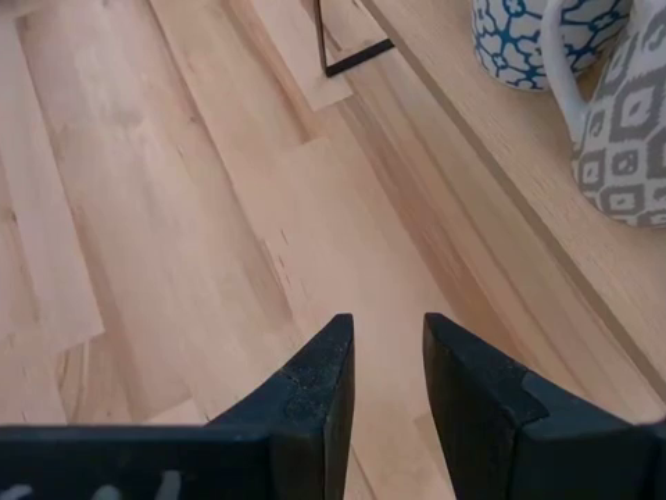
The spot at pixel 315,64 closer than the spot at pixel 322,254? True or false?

false

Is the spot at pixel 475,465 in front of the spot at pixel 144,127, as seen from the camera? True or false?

true

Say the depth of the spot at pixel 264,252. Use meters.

The spot at pixel 264,252 sits about 0.370 m away.

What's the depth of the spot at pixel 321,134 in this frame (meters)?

Close to 0.404 m.

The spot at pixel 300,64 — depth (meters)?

I'd estimate 0.433 m.

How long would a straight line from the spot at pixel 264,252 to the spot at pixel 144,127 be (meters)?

It's about 0.175 m.

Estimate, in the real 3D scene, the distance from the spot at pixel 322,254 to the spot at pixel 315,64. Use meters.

roughly 0.194 m

